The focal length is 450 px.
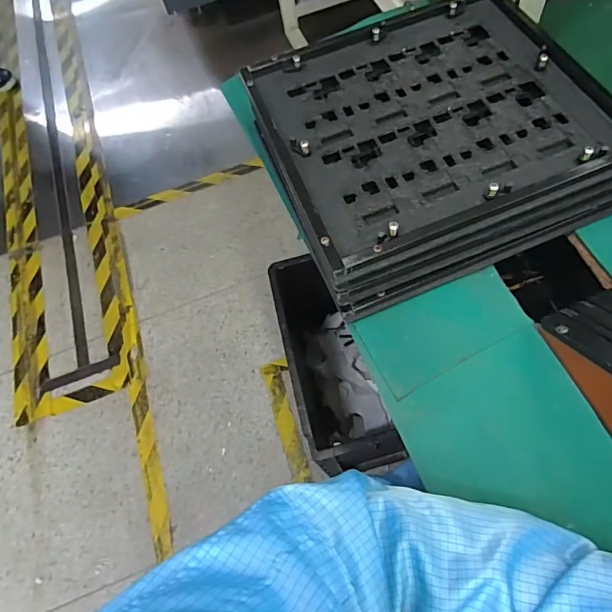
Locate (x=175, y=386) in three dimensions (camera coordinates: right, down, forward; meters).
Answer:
(-0.323, 0.201, 1.168)

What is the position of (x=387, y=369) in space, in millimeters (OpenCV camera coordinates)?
(72, 55, 394)

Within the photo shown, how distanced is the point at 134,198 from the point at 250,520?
1.37m

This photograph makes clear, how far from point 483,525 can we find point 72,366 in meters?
1.19

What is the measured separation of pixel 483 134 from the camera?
0.40m

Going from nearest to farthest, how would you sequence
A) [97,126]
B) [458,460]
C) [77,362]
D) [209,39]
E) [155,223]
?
[458,460] < [77,362] < [155,223] < [97,126] < [209,39]

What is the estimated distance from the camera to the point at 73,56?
69.71 inches

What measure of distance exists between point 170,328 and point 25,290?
47.3cm

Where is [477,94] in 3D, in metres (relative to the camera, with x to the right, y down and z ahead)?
(0.166, -0.205, 0.423)

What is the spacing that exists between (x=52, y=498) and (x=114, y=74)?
4.706 feet

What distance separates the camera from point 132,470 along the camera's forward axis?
1.10 metres

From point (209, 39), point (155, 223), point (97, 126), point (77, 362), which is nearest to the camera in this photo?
point (77, 362)

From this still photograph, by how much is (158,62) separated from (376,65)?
1.56 metres

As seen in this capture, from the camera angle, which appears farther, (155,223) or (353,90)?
(155,223)

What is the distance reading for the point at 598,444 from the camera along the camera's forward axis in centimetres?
34.1

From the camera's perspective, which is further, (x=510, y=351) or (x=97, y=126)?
(x=97, y=126)

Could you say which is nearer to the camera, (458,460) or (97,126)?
(458,460)

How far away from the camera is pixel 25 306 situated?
4.369 feet

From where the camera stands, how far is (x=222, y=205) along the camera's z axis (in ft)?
4.57

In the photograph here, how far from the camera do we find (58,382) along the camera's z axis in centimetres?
121.9

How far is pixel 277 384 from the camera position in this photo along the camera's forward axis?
112.9cm

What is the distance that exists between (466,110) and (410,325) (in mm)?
210

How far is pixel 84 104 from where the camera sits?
1665mm
